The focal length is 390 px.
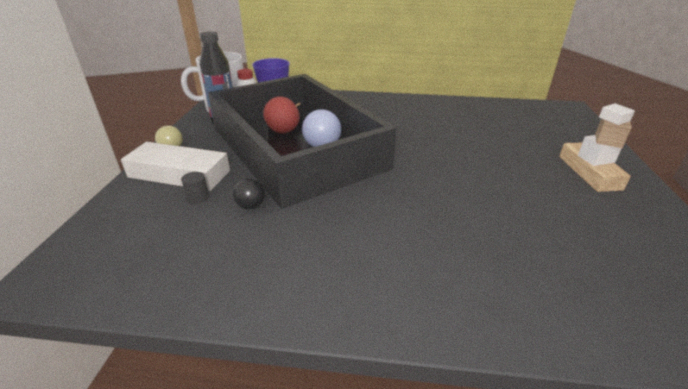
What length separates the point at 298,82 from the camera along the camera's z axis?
31.17 inches

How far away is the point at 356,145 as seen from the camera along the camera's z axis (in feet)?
1.87

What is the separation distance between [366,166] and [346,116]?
0.429 feet

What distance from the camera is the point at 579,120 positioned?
31.45 inches

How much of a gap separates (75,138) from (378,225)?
34.86 inches

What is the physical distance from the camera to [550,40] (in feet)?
3.41

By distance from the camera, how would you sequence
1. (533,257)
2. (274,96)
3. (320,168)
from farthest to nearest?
(274,96)
(320,168)
(533,257)

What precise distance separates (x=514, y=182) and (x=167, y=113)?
8.354 ft

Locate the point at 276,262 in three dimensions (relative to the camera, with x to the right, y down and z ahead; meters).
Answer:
(-0.080, 0.081, 0.469)

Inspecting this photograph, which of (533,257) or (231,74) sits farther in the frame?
(231,74)

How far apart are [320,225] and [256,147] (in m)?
0.15

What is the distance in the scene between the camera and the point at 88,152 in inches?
41.17

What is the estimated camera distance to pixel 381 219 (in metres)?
0.54

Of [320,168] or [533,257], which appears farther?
[320,168]

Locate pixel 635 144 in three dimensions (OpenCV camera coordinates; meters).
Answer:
(1.717, -0.295, 2.289)

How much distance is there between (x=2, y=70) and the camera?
2.622 feet

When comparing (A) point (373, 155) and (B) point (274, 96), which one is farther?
(B) point (274, 96)

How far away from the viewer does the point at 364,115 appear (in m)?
0.64

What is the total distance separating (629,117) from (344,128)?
17.39 inches

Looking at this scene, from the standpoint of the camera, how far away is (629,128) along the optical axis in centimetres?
56.0

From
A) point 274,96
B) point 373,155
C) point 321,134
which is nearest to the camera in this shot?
point 373,155

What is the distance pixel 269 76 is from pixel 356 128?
26.5cm

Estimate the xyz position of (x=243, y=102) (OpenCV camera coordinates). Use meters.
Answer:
(-0.192, -0.177, 0.751)
